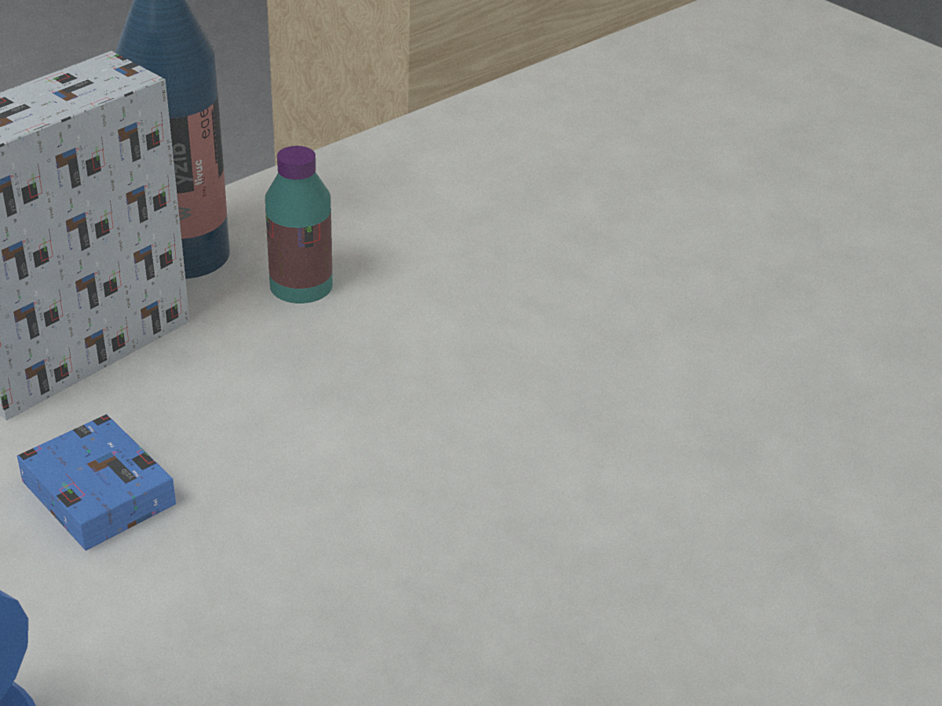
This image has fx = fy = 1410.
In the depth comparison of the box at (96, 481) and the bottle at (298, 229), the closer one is the box.
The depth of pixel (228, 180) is 2.52 meters.
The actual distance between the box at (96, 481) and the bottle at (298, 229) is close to 0.27 meters.
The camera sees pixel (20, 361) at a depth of 1.00 meters.
